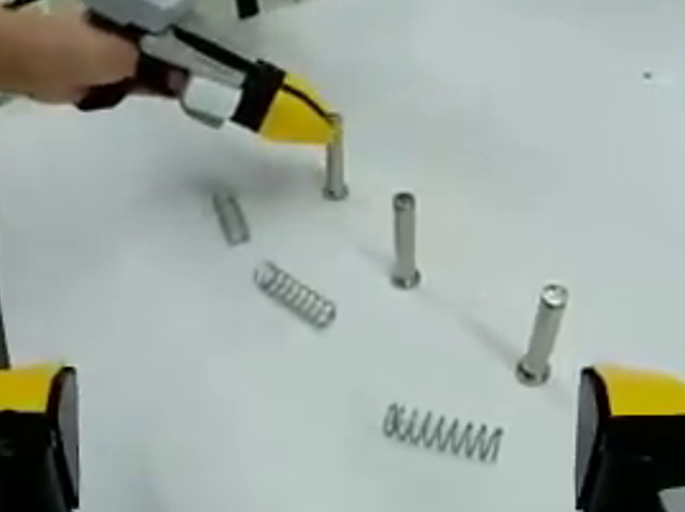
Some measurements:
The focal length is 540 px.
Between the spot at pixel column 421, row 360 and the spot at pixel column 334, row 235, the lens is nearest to the spot at pixel column 421, row 360.
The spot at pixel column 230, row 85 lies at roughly 29 cm from the camera.
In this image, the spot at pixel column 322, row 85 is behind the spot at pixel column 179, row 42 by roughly 23 cm.
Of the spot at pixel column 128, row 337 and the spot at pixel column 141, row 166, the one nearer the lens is the spot at pixel column 128, row 337.
